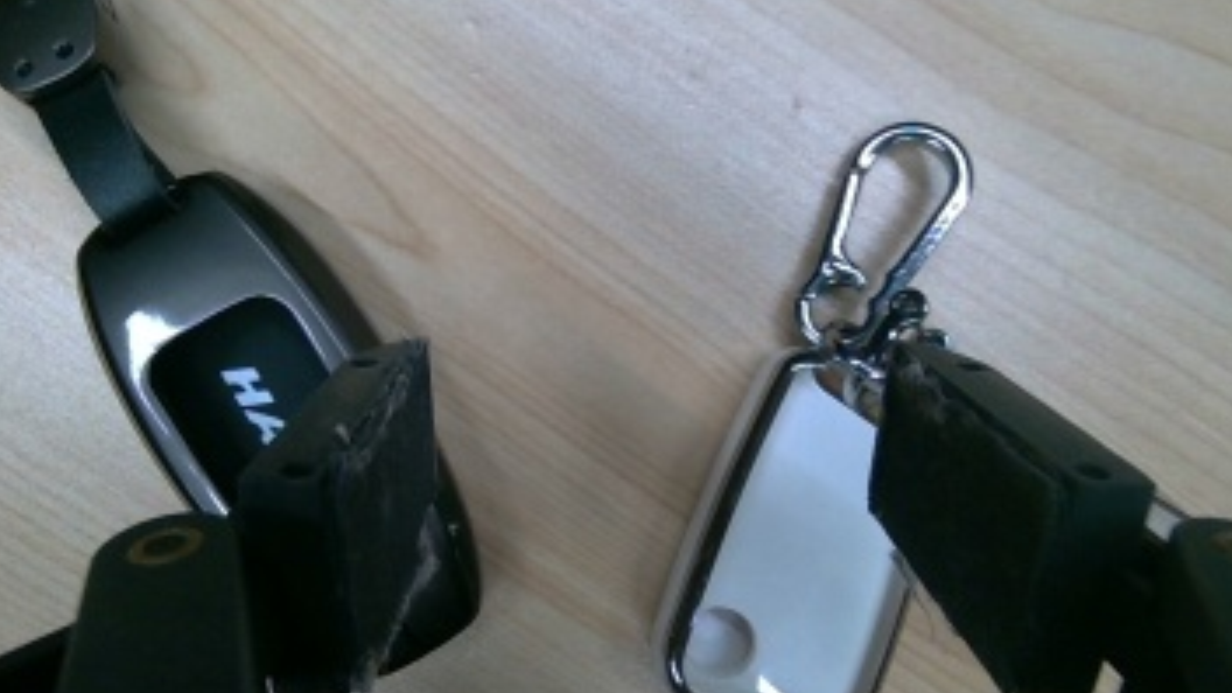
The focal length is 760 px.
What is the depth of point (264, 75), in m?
0.137
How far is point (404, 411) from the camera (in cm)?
8.6
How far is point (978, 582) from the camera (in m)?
0.076
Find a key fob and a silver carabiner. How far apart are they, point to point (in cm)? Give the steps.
Key fob: pixel (789, 589), depth ≈ 13.5 cm
Silver carabiner: pixel (838, 337), depth ≈ 13.8 cm
Gap in the image plane ≈ 4.6 cm
Depth gap = 13.8 − 13.5 = 0.3 cm
Distance = √(gap in the image plane² + depth gap²) = √(4.6² + 0.3²) = 4.6 cm
